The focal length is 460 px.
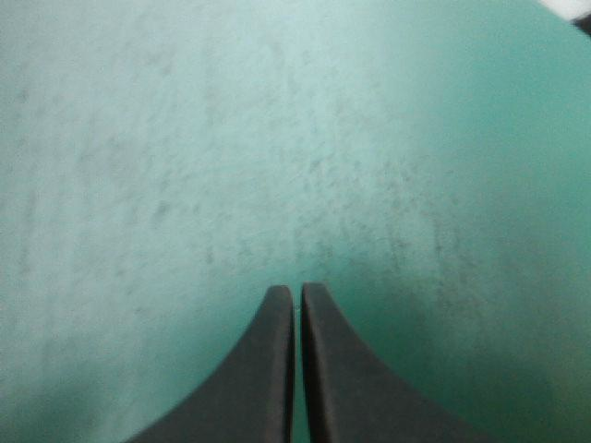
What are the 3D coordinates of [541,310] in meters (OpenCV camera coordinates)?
(0.217, 0.097, 0.401)

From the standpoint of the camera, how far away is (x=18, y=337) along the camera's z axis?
17.4 centimetres

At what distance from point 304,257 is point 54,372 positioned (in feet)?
0.453

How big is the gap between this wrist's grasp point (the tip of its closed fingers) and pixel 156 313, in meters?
0.109

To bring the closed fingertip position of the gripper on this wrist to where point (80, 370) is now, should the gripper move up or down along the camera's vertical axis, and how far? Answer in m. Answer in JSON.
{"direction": "down", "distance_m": 0.037}

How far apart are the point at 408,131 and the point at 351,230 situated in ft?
0.399

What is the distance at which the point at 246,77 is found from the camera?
286 millimetres

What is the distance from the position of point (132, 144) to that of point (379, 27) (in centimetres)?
26.4

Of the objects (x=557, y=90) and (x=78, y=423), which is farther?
(x=557, y=90)

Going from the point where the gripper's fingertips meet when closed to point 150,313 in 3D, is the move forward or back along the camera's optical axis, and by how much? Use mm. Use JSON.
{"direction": "forward", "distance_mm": 85}

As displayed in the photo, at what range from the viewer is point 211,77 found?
0.269 m

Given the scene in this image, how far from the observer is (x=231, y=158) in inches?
10.23

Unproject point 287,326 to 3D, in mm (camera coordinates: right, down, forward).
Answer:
(-1, 26, 95)

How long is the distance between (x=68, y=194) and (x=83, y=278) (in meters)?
0.037

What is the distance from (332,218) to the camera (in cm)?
29.3

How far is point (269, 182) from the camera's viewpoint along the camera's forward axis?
27.1cm

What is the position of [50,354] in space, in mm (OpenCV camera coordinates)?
(-93, 60, 178)

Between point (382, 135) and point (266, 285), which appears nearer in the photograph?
point (266, 285)

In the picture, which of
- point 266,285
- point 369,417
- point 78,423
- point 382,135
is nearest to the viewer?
point 369,417

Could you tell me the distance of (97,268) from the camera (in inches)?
7.81

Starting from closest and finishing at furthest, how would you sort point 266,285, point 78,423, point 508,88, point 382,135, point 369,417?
1. point 369,417
2. point 78,423
3. point 266,285
4. point 382,135
5. point 508,88

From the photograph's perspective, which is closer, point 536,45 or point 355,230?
point 355,230

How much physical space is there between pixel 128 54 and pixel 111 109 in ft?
0.115

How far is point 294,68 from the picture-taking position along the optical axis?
316mm

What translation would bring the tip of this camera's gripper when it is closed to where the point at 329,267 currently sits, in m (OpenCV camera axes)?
(0.021, 0.010, 0.158)

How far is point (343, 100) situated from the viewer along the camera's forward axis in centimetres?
33.8

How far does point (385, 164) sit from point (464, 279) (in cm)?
10.9
